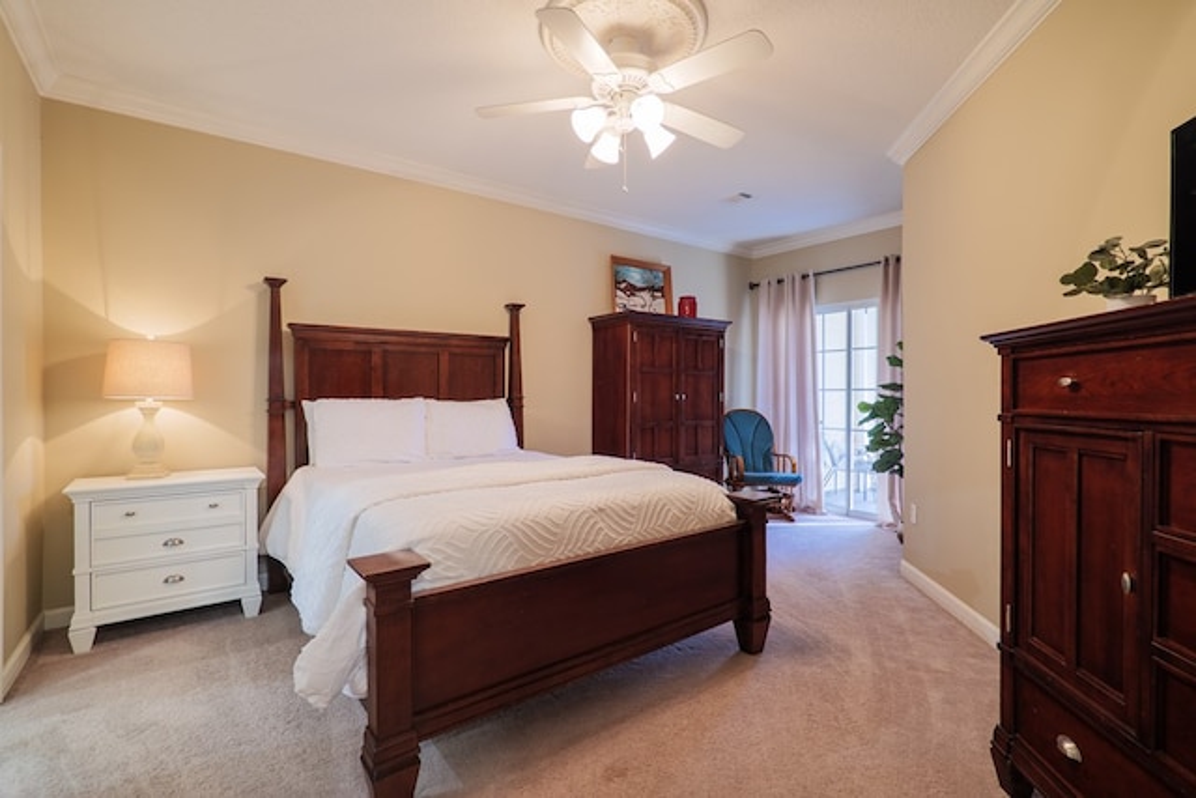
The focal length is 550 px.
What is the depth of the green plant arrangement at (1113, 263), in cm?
139.8
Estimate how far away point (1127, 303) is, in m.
1.32
